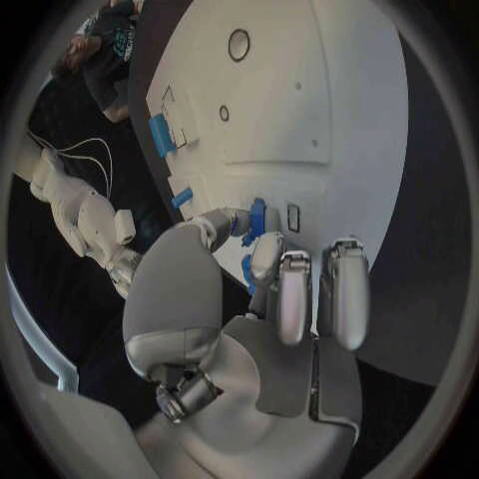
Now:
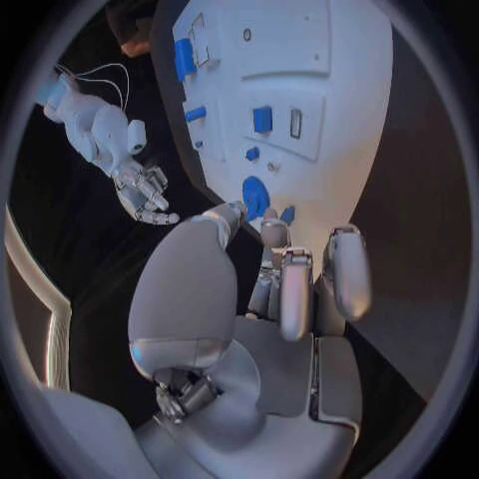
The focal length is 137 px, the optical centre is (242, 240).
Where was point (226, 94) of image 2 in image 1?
[210, 178]
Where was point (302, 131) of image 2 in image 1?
[302, 225]
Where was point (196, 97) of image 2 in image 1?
[180, 175]
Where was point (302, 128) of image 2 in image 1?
[301, 222]
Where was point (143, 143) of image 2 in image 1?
[132, 234]
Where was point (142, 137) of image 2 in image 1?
[130, 226]
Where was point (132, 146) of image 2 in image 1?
[121, 238]
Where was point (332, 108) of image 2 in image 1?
[335, 200]
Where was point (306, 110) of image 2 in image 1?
[305, 203]
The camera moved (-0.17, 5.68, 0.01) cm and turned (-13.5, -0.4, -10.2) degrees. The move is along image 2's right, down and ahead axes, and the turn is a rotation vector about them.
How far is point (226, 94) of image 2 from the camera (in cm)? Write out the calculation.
In image 1: (210, 178)
Lens distortion: too large to triangulate
Estimated depth ≈ 15.0 cm
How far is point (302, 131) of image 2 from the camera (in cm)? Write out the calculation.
In image 1: (302, 225)
Lens distortion: too large to triangulate
Estimated depth ≈ 10.8 cm
